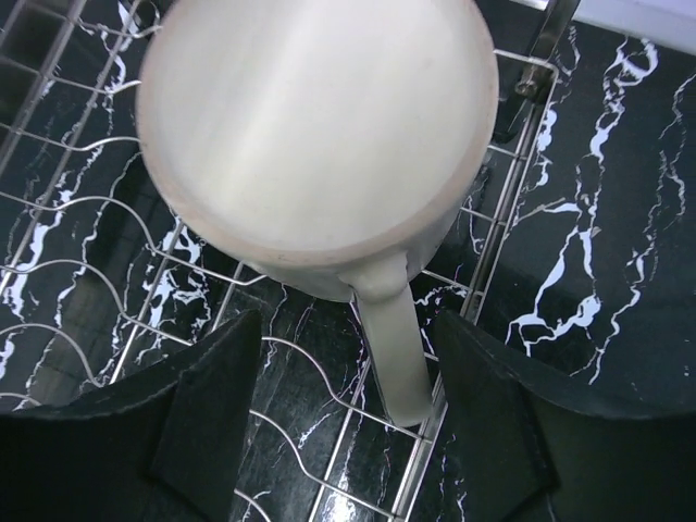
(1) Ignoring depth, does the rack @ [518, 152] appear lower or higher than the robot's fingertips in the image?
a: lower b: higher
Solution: b: higher
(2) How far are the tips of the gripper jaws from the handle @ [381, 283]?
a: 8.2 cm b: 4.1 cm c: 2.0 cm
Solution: b: 4.1 cm
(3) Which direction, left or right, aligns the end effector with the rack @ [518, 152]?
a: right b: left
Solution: a: right
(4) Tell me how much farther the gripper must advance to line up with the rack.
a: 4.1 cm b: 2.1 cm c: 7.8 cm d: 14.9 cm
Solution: d: 14.9 cm
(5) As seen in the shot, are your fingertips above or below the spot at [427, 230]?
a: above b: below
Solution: b: below
